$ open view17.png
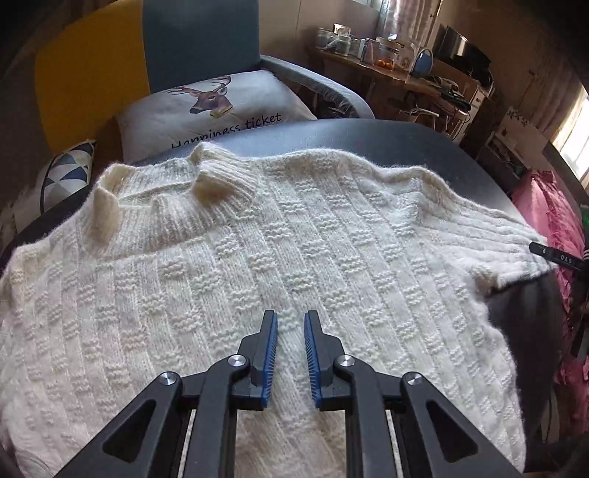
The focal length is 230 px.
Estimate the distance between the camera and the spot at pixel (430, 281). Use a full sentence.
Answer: In this image, the depth of the spot at pixel (430, 281) is roughly 0.14m.
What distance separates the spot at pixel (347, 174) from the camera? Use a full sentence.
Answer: The spot at pixel (347, 174) is at a depth of 0.17m.
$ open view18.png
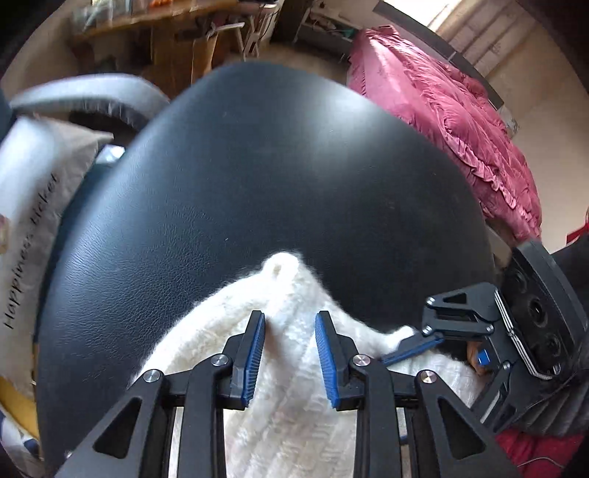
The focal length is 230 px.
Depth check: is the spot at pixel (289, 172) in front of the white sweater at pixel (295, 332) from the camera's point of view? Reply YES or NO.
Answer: NO
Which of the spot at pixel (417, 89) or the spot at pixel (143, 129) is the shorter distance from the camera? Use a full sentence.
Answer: Between the spot at pixel (417, 89) and the spot at pixel (143, 129), the one that comes first in depth is the spot at pixel (143, 129).
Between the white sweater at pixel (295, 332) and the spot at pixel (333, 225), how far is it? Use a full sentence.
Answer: The real-world distance between the spot at pixel (333, 225) and the white sweater at pixel (295, 332) is approximately 0.10m.
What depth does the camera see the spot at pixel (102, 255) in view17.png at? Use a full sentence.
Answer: The camera sees the spot at pixel (102, 255) in view17.png at a depth of 0.11m.
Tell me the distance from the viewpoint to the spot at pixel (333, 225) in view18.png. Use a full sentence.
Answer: The estimated depth of the spot at pixel (333, 225) in view18.png from the camera is 0.19m.
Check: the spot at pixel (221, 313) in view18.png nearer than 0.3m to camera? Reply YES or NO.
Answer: YES
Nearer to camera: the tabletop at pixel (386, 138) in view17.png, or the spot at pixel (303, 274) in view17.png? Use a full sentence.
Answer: Depth-wise, of the tabletop at pixel (386, 138) in view17.png and the spot at pixel (303, 274) in view17.png, the nearer is the spot at pixel (303, 274) in view17.png.
